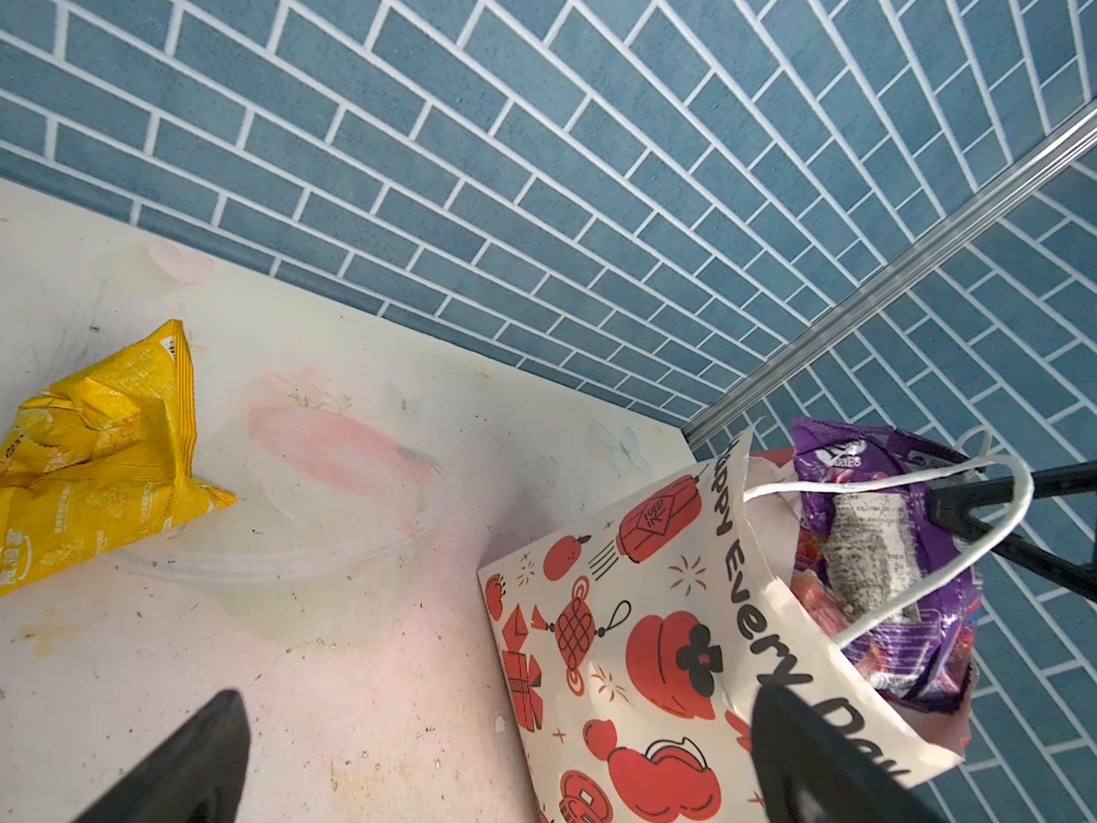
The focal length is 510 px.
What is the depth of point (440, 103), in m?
0.455
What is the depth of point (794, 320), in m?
0.818
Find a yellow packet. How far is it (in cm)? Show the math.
Position in the image: (93, 486)
Opposite edges: (42, 391), (104, 551)
Apparent size = √((104 − 42)² + (551 − 391)²) = 172 px
Real size ≈ 8.8 cm
Distance = focal length × real size ÷ apparent size = 510 × 8.8 ÷ 172 = 26.1 cm
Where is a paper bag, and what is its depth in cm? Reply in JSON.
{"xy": [646, 613], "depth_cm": 28.1}
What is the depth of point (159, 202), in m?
0.459
